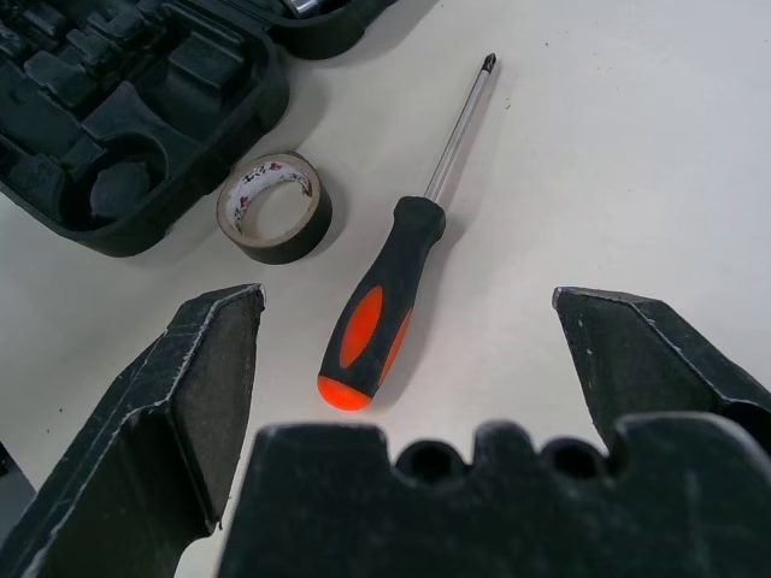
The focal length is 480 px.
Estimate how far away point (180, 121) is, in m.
0.247
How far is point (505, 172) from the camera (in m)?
0.209
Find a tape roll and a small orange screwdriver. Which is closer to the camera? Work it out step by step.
Tape roll: at (274, 169), depth ≈ 22.7 cm
Small orange screwdriver: at (370, 330), depth ≈ 18.1 cm
Depths: 18.1 < 22.7
Closer to the camera: small orange screwdriver
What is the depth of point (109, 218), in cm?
22.9
